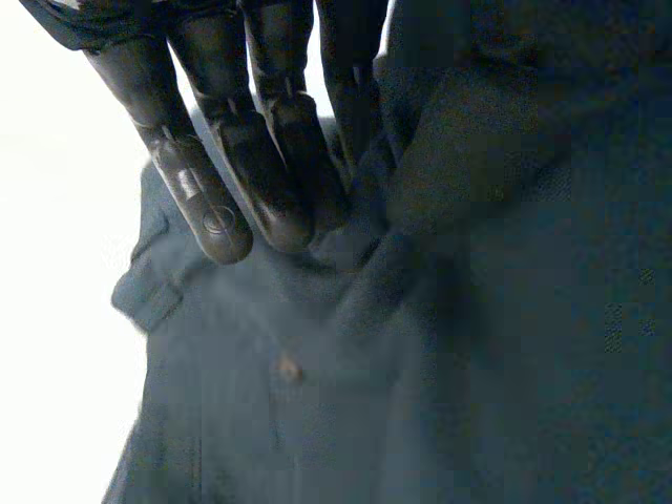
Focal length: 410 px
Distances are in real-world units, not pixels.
Prompt: how far is it point x=53, y=104 to point x=56, y=89
Response: 0.018 meters or so.

Prompt: How much distance separates the camera from point x=53, y=104?
Response: I'd say 0.487 meters.

Prompt: In this picture, how far from the camera is point x=85, y=134?
Response: 0.515 meters, roughly.

Prompt: Would point x=116, y=153 be more than 0.9 meters from the camera in this shot?
Response: no

Prompt: How far does the camera sit from point x=104, y=200?
Response: It's roughly 0.505 meters from the lens.

Prompt: Point x=56, y=89 — depth?
Response: 0.481 meters.

